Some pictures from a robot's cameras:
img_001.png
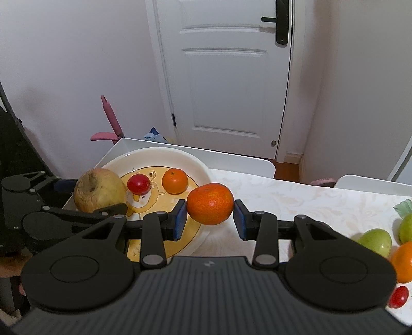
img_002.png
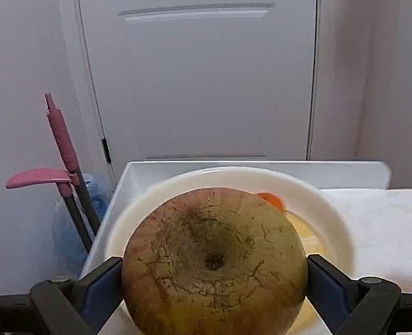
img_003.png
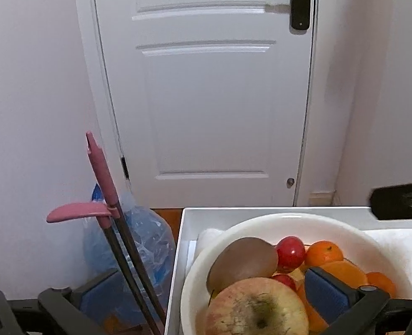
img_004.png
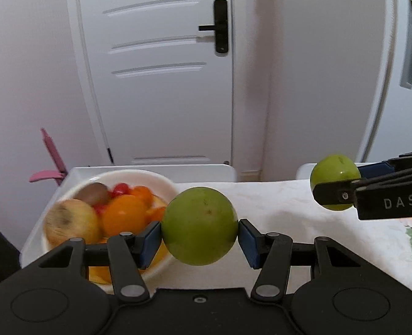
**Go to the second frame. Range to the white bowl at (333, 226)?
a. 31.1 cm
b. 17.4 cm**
a

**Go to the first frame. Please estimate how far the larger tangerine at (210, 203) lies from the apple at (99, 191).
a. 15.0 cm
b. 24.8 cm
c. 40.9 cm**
a

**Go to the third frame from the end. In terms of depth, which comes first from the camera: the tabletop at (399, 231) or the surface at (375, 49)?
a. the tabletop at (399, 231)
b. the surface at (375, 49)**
a

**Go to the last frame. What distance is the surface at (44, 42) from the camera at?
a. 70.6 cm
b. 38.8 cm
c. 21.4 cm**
a

